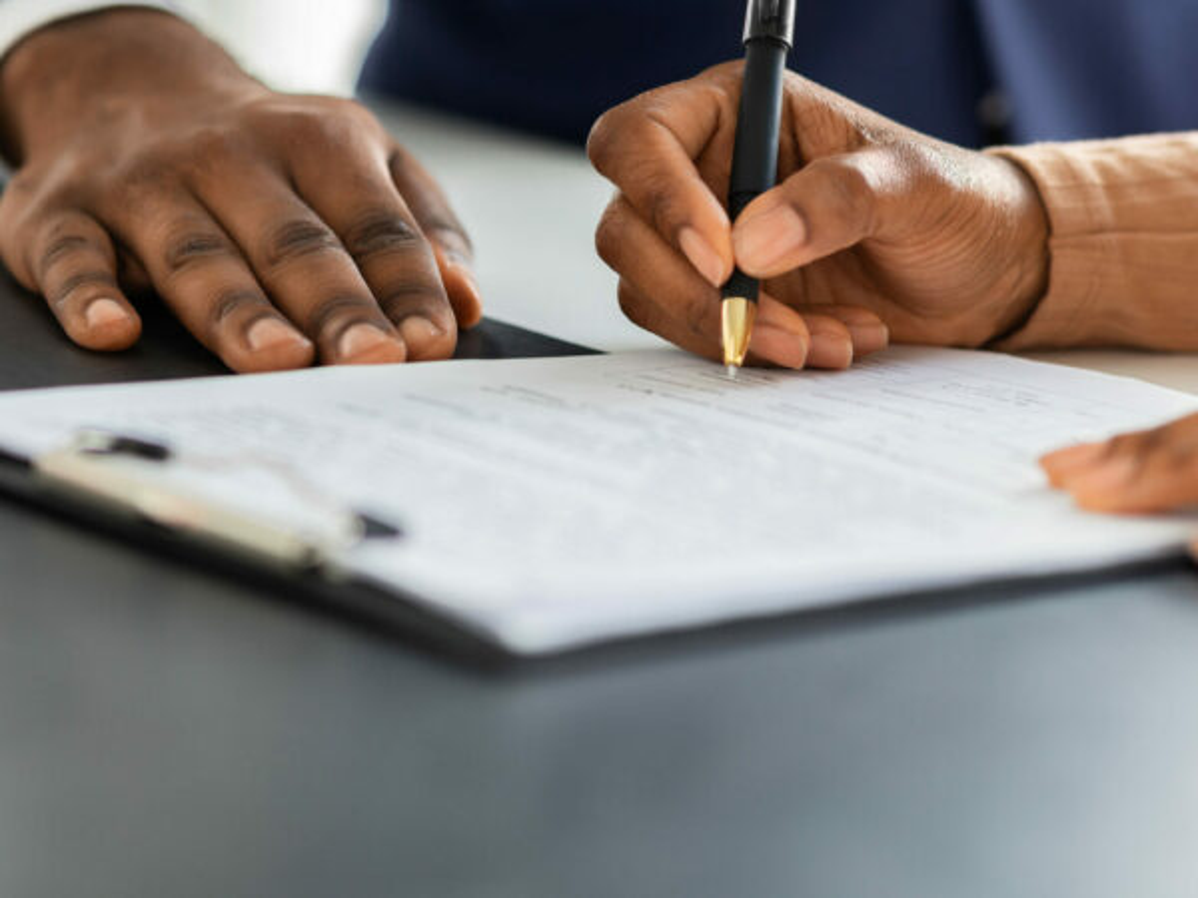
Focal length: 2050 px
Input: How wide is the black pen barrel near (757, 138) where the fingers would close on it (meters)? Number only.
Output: 0.01
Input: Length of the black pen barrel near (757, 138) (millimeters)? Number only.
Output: 73
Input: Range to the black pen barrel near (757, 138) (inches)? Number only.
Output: 22
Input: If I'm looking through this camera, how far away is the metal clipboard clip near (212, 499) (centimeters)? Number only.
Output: 40
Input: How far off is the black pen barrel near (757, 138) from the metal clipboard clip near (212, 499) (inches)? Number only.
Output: 9
